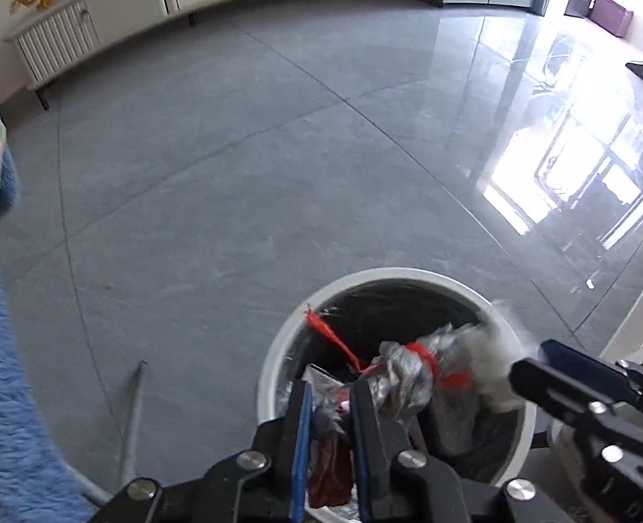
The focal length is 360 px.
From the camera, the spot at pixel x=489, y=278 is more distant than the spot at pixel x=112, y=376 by 0.093 metres.
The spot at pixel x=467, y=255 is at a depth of 0.645 metres.
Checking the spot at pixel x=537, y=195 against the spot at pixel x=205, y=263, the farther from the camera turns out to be the spot at pixel x=537, y=195.
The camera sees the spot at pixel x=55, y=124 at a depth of 0.969 metres.
